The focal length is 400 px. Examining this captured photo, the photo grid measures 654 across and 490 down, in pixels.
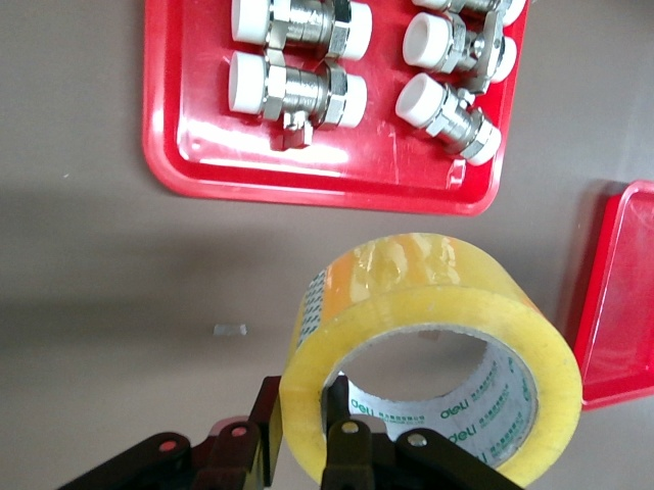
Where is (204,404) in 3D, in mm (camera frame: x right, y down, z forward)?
(-114, 141, 358)

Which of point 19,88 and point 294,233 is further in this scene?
point 294,233

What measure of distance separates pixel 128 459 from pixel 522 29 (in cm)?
46.4

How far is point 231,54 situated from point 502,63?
243mm

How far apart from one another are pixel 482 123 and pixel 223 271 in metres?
0.27

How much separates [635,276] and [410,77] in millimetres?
484

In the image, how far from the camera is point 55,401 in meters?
0.31

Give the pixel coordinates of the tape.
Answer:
[429, 337]

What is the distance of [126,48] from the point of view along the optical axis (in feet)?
0.92

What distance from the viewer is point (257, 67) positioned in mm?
271

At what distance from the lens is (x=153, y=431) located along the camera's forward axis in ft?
1.13

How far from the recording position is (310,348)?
136mm

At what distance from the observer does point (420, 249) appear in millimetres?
153

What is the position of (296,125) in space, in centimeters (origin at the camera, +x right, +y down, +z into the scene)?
(-2.5, -9.4, 30.0)

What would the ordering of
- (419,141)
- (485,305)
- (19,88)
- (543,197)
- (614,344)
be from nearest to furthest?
1. (485,305)
2. (19,88)
3. (419,141)
4. (543,197)
5. (614,344)

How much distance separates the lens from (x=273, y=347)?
1.232ft

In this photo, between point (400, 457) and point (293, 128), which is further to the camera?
point (293, 128)

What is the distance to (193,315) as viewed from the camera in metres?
0.34
